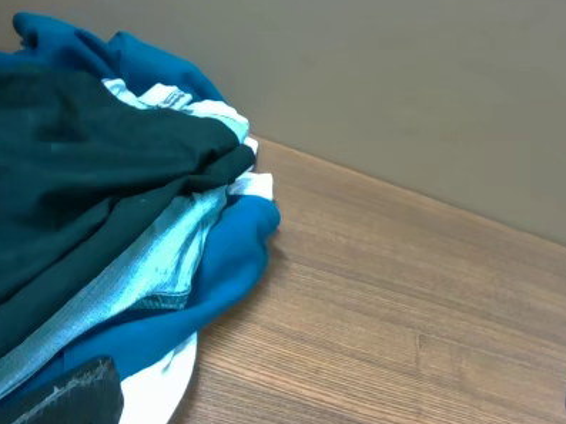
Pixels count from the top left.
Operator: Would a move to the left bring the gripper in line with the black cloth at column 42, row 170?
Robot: yes
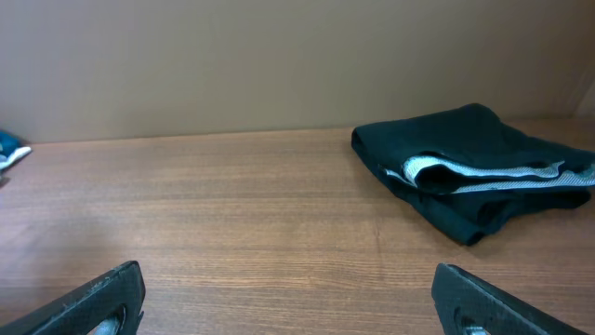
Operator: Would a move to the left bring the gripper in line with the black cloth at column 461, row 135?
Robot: no
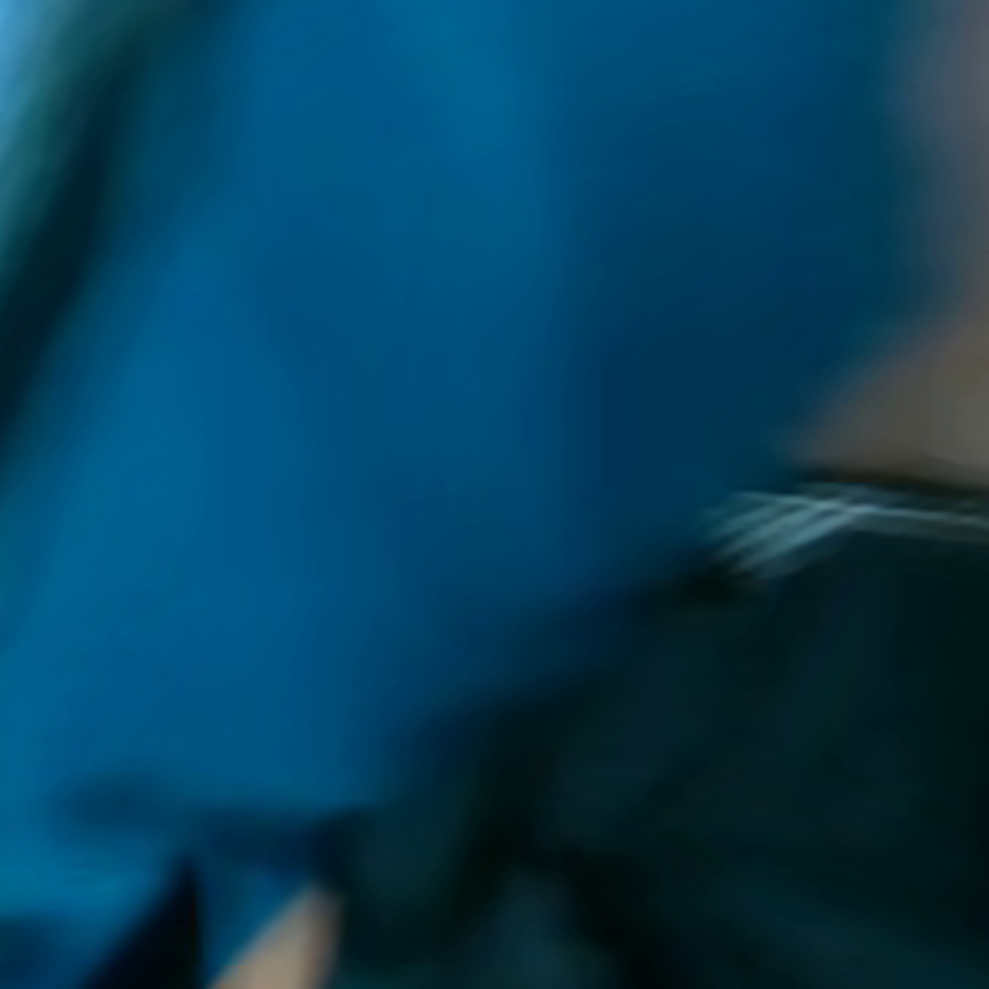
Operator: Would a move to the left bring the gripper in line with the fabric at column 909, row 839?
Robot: no
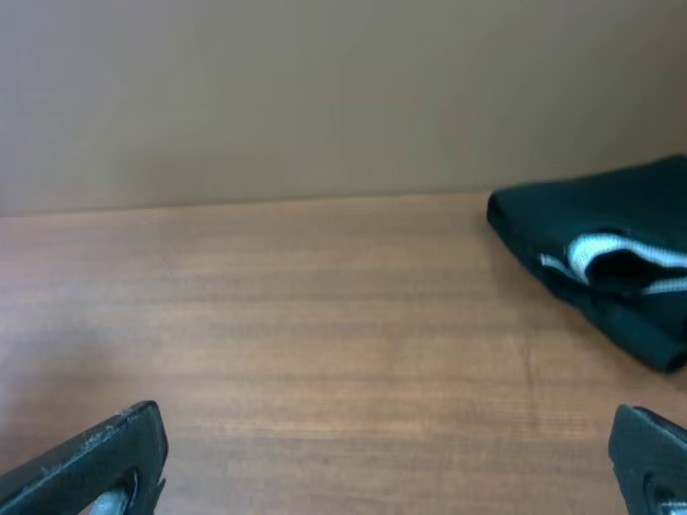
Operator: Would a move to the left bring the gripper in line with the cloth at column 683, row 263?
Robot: no
